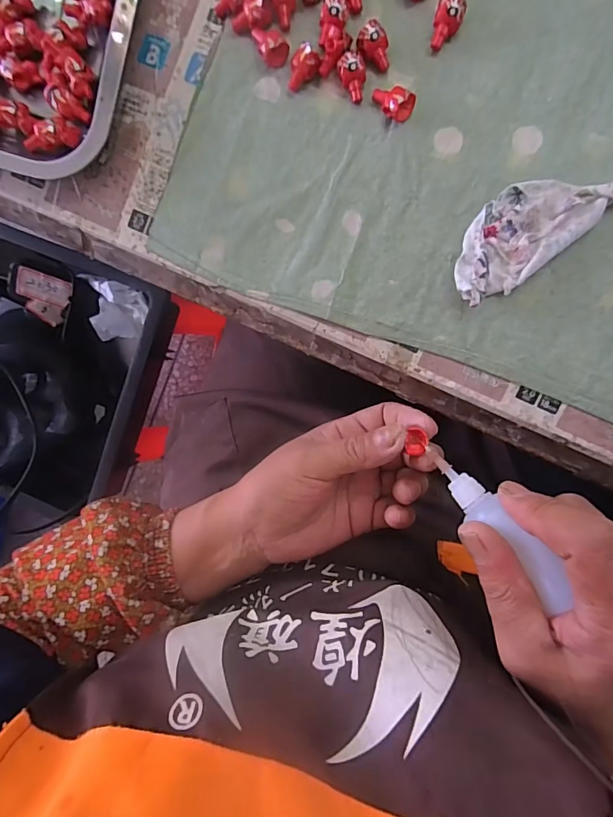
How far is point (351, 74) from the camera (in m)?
0.27
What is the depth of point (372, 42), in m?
0.27
